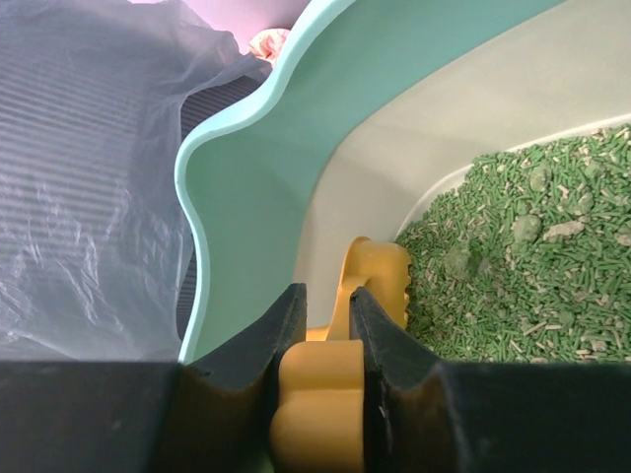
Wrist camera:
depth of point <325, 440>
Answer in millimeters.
67 mm
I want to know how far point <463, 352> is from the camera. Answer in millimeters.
232 mm
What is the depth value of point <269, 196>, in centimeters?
25.3 cm
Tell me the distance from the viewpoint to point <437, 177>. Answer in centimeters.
26.3 cm
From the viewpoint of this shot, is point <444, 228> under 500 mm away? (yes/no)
yes
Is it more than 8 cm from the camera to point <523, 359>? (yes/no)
yes
